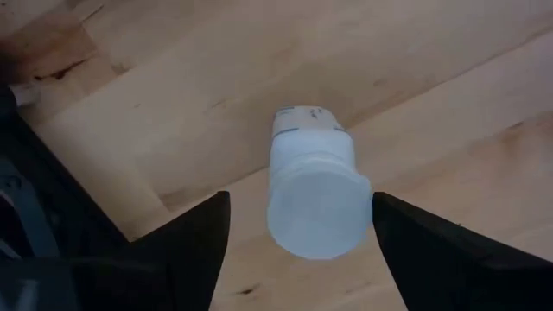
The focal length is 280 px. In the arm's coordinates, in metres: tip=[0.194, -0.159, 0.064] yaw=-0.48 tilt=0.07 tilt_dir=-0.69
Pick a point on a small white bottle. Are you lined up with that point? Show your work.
Small white bottle: pixel (315, 194)
Spot straight below the gripper: (304, 206)
Offset right in the picture ≈ 0.003 m
Offset up in the picture ≈ 0.007 m
Picture right, in the arm's axes = (cos(yaw), sin(yaw)) = (cos(-0.48), sin(-0.48)) = (0.887, -0.462)
Picture up, in the arm's axes = (-sin(yaw), cos(yaw)) = (0.462, 0.887)
Move = offset right × picture right + offset up × picture up = 0.003 × (0.887, -0.462) + 0.007 × (0.462, 0.887) = (0.006, 0.005) m
Target = tip + move = (0.194, -0.159) + (0.006, 0.005) = (0.200, -0.154) m
Distance to move = √(0.006² + 0.005²) = 0.008 m
Lined up (within 0.02 m)? 0.008 < 0.02, so yes
